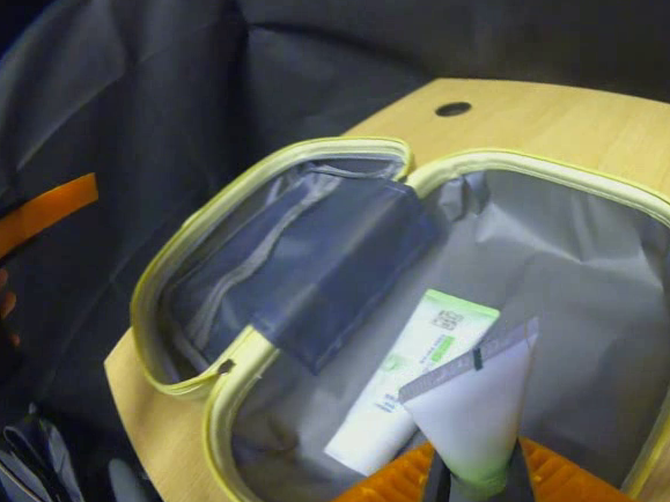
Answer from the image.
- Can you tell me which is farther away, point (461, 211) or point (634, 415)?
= point (461, 211)
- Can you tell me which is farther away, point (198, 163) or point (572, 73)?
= point (198, 163)
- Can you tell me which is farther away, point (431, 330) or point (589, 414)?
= point (431, 330)
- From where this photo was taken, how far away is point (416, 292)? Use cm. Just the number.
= 26.0
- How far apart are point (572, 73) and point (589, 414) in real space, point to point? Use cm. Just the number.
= 51.0
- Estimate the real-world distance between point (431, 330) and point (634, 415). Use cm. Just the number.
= 14.2
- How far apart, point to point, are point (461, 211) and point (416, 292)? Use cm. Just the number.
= 8.0
